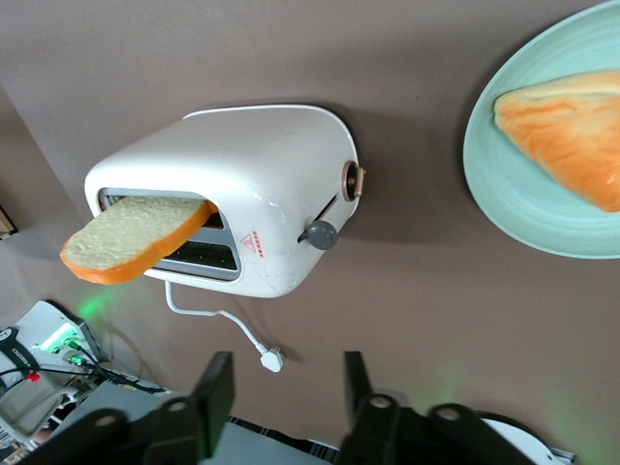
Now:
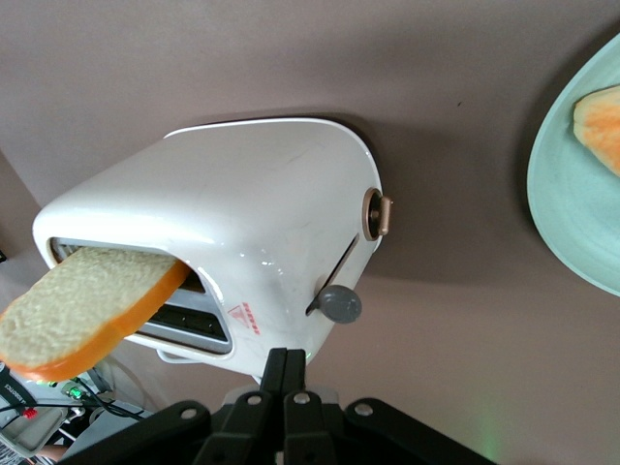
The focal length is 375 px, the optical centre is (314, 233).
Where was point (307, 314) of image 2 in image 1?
[298, 242]
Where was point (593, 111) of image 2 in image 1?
[504, 105]
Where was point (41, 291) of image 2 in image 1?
[94, 227]
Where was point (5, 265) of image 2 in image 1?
[15, 237]
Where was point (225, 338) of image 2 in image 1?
[235, 266]
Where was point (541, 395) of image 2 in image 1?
[483, 339]
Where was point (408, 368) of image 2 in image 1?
[379, 321]
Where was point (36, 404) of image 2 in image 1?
[39, 368]
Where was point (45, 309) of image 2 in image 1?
[102, 237]
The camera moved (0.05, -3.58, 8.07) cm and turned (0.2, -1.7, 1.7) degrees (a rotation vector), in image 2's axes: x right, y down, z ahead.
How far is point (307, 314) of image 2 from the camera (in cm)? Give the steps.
Same point in image 1: (298, 242)
Lens distortion: small
Without the rotation = (298, 242) rotated by (-0.2, 1.7, -1.7) degrees = (309, 244)
Shift in y = 244 − 314 = -70 px
Pixels from centre = 244 − 233 = 11 px
Depth = (focal length × move down − pixels from centre × move ahead) / shift = (375 × (-3.58) − 11 × 8.07) / (-70) = (-1342.5 − 88.77) / (-70) = -1431.27 / (-70) = 20.4 cm
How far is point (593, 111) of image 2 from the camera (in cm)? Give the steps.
Same point in image 1: (504, 105)
Lens distortion: small
Without the rotation = (504, 105) rotated by (-0.2, 1.7, -1.7) degrees = (514, 99)
Shift in x = 514 − 593 = -79 px
Pixels from centre = 514 − 314 = 200 px
Depth = (focal length × move right − pixels from centre × move ahead) / shift = (375 × 0.05 − 200 × 8.07) / (-79) = (18.75 − 1614) / (-79) = -1595.25 / (-79) = 20.2 cm
